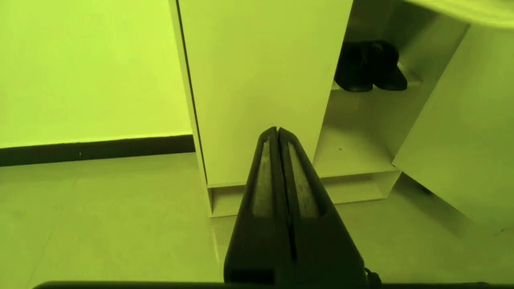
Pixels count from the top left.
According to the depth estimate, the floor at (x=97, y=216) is 0.753 meters from the camera.
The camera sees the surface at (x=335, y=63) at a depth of 0.458 meters.
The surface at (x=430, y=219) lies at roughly 0.790 meters from the camera.
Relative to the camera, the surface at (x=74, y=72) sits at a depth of 0.700 meters.
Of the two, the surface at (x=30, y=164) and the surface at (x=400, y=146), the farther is the surface at (x=30, y=164).
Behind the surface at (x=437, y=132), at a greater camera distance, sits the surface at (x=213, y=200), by 0.172 meters.
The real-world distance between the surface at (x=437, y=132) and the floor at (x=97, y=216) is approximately 0.903 meters.
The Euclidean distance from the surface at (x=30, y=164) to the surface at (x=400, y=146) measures 1.151 meters.
